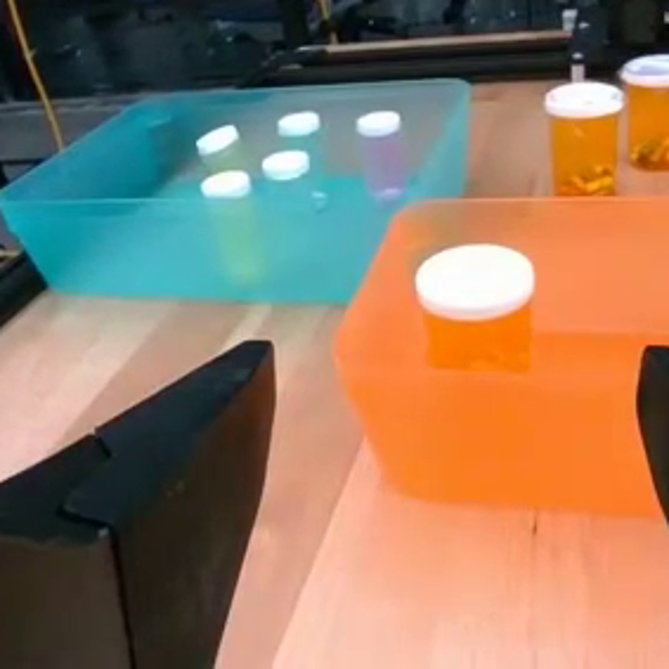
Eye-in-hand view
I'm about to grab the white cap located at x=471, y=277. How wide is it (metres)? Digits only. Answer: 0.045
